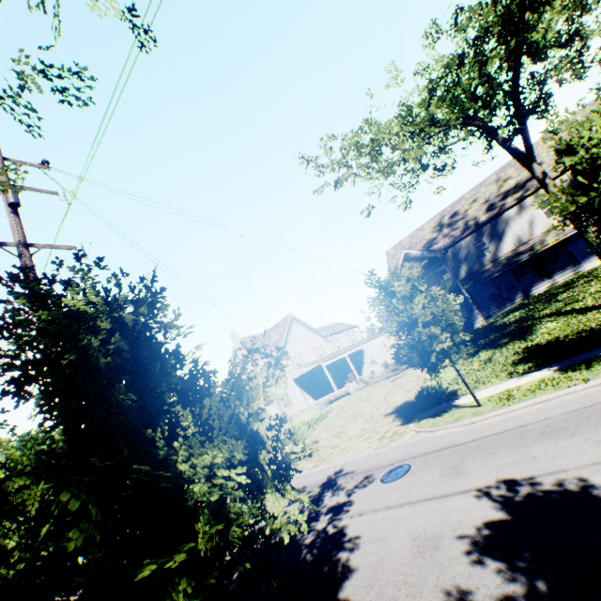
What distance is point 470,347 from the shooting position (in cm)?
1922

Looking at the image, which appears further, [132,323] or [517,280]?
[517,280]

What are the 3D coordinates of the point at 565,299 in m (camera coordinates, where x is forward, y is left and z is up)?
(17.56, -15.50, 0.08)

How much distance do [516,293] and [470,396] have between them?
51.6 ft

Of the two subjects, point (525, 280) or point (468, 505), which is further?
point (525, 280)

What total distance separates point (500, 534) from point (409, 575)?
1.74m

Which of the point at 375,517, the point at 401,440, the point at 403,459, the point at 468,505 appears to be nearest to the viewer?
the point at 468,505

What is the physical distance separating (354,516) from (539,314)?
54.6 ft

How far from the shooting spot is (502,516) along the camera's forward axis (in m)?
5.58

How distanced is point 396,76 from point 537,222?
15.8 m

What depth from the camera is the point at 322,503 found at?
10344 mm

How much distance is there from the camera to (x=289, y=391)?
34156mm

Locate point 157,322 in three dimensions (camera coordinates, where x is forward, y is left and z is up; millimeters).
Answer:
(4117, 1962, -302)

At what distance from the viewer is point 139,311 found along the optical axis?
364cm

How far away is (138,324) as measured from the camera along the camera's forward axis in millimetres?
4191

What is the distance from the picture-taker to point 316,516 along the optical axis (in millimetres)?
9656

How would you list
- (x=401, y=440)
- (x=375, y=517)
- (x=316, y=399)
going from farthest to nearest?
(x=316, y=399) > (x=401, y=440) > (x=375, y=517)

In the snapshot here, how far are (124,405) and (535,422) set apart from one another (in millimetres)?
10101

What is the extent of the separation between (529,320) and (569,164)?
1092 centimetres

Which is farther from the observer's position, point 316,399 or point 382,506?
point 316,399

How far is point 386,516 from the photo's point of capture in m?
7.60

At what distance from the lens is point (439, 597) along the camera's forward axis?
15.3 ft

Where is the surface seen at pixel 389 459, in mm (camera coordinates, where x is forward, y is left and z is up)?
(11062, -3267, -5860)
